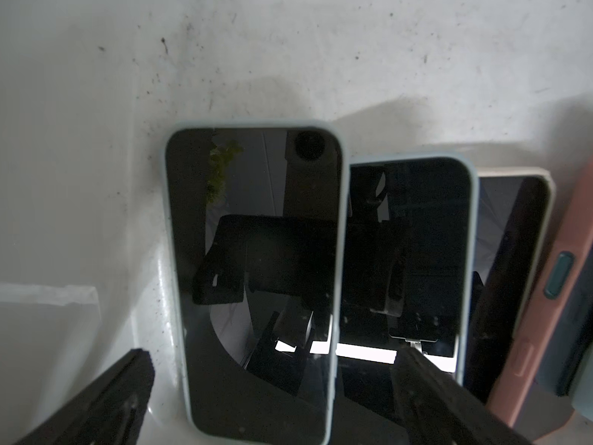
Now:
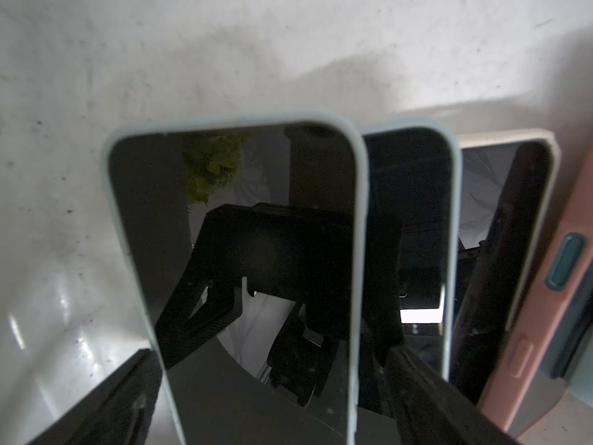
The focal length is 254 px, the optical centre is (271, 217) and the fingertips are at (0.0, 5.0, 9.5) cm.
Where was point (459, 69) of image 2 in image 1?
[475, 118]
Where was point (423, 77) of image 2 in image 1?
[447, 122]
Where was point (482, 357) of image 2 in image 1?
[492, 363]
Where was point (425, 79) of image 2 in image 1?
[449, 124]
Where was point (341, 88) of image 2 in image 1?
[383, 125]
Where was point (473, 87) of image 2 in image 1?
[485, 132]
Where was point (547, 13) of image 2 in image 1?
[545, 84]
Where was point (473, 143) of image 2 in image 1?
[487, 174]
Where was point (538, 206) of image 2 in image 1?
[538, 231]
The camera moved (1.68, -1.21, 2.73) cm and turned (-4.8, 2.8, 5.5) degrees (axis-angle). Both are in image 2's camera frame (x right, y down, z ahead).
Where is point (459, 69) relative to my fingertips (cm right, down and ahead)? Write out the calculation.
Match in image 1: (475, 118)
Lens distortion: small
With the camera's turn undone = (475, 118) rotated by (4.8, -2.8, -5.5) degrees = (452, 78)
Disparity in y = 78 − 69 = 9 px, too small to triangulate
Depth ≈ 8.2 cm
Right of the camera ≈ 6.1 cm
Down from the camera ≈ -4.5 cm
Offset = (right, down, depth) − fingertips = (6.1, -4.5, 8.2) − (0.0, 5.0, 9.5) = (6.1, -9.5, -1.3) cm
Between the fingers? no
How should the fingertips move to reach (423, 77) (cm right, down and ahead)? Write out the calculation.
Match in image 1: (447, 122)
Lens distortion: small
With the camera's turn undone = (447, 122) rotated by (4.8, -2.8, -5.5) degrees = (425, 84)
Disparity in y = 84 − 77 = 7 px, too small to triangulate
Depth ≈ 8.2 cm
Right of the camera ≈ 4.9 cm
Down from the camera ≈ -4.2 cm
Offset = (right, down, depth) − fingertips = (4.9, -4.2, 8.2) − (0.0, 5.0, 9.5) = (4.9, -9.2, -1.3) cm
Between the fingers? no
